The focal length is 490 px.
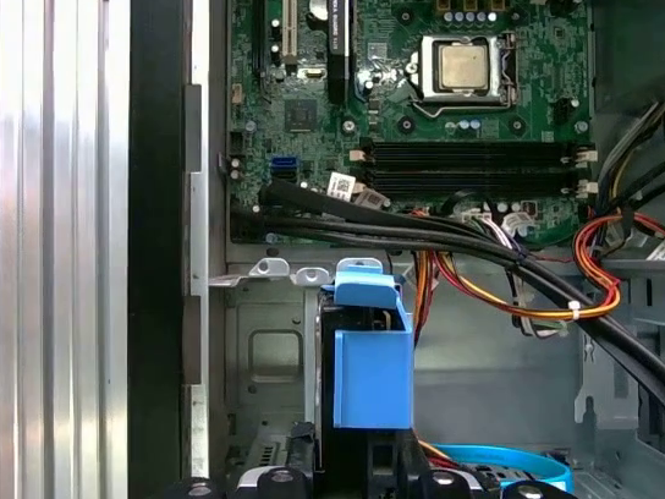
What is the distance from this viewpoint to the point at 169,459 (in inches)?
6.43

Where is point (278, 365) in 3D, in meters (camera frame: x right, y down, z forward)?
(-0.038, 0.080, 0.335)

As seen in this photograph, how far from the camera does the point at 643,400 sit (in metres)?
0.303

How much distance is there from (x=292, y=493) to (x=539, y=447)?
0.299 metres

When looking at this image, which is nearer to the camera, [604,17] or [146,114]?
[146,114]

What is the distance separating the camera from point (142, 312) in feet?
0.539

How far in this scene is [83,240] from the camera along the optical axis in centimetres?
34.1

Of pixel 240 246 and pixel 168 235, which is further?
pixel 240 246

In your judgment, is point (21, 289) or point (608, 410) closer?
point (608, 410)

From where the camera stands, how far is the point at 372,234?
255 millimetres

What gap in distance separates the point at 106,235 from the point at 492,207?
267 millimetres

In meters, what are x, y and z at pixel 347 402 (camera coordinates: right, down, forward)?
(0.004, 0.038, 0.121)

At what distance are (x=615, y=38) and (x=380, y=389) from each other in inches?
12.49

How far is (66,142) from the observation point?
344 mm

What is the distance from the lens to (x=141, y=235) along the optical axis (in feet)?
0.541

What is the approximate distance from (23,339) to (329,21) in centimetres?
29.9

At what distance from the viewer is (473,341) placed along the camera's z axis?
34.2cm

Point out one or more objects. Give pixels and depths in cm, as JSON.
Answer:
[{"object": "disk", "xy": [371, 363], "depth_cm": 12.1}]
